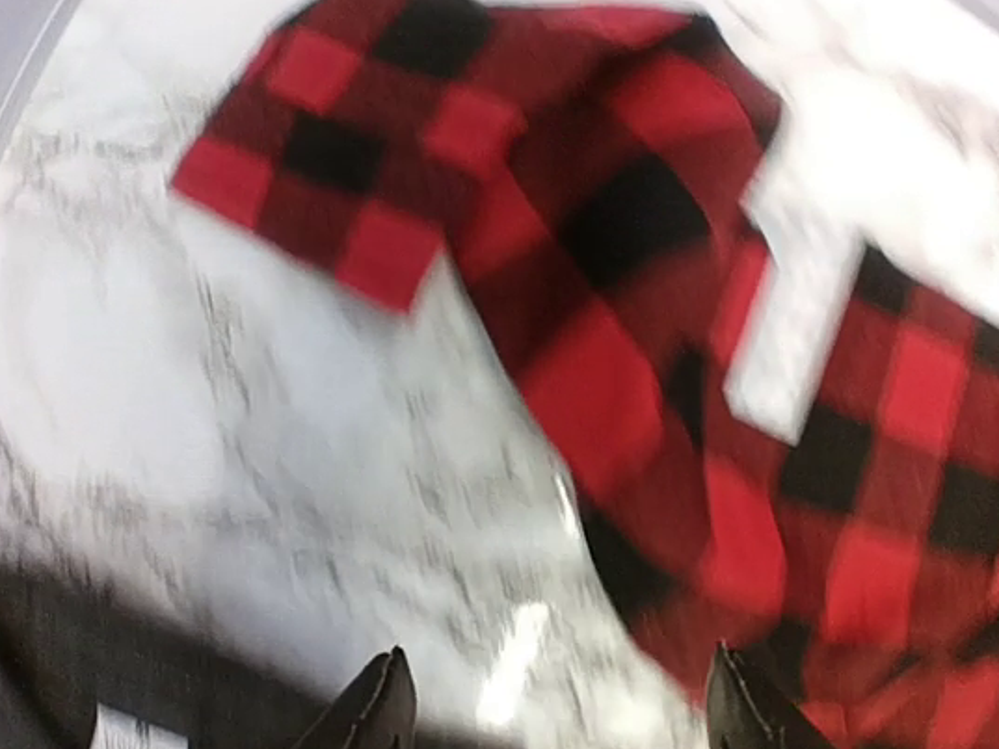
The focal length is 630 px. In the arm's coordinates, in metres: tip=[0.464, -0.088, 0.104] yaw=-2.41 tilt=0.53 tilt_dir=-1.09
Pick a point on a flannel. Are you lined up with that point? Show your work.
Flannel: pixel (921, 564)
Going straight down, the gripper lands at: (517, 554)
Offset right in the image ~ 0.148 m
Offset up in the image ~ -0.018 m
Image right, in the arm's axes = (cos(yaw), sin(yaw)) = (cos(-2.41), sin(-2.41)) = (-0.744, -0.668)
Image up, in the arm's axes = (-sin(yaw), cos(yaw)) = (0.668, -0.744)
Move = offset right * image right + offset up * image up = 0.148 * (-0.744, -0.668) + (-0.018) * (0.668, -0.744) = (-0.122, -0.085) m
Goal = tip + move = (0.464, -0.088) + (-0.122, -0.085) = (0.342, -0.173) m
Length of the move = sqrt((-0.122)**2 + (-0.085)**2) = 0.149 m
Lined up (within 0.02 m)? 0.149 >= 0.02, so no
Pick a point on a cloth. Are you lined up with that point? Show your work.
Cloth: pixel (41, 653)
Going straight down, the gripper lands at: (517, 554)
Offset right in the image ~ -0.154 m
Offset up in the image ~ -0.032 m
Image right, in the arm's axes = (cos(yaw), sin(yaw)) = (cos(-2.41), sin(-2.41)) = (-0.744, -0.668)
Image up, in the arm's axes = (-sin(yaw), cos(yaw)) = (0.668, -0.744)
Move = offset right * image right + offset up * image up = -0.154 * (-0.744, -0.668) + (-0.032) * (0.668, -0.744) = (0.093, 0.127) m
Goal = tip + move = (0.464, -0.088) + (0.093, 0.127) = (0.557, 0.039) m
Length of the move = sqrt(0.093**2 + 0.127**2) = 0.157 m
Lined up (within 0.02 m)? 0.157 >= 0.02, so no
